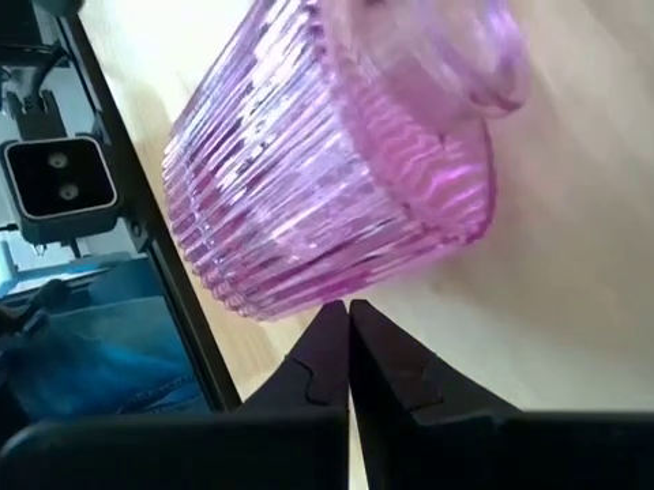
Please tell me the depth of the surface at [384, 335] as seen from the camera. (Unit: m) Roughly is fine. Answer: 0.08 m from the camera.
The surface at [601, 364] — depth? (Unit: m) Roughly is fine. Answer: About 0.09 m.
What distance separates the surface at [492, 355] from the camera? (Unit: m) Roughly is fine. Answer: It's roughly 0.11 m from the lens.
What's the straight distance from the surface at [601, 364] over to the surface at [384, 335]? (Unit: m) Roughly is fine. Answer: It's about 0.04 m.
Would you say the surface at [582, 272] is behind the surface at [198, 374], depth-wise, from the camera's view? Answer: nope
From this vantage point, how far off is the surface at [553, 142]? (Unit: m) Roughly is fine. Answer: Its depth is about 0.09 m.
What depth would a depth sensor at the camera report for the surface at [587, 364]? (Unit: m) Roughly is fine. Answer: About 0.09 m.
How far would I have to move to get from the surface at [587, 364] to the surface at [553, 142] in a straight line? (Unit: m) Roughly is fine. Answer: roughly 0.04 m
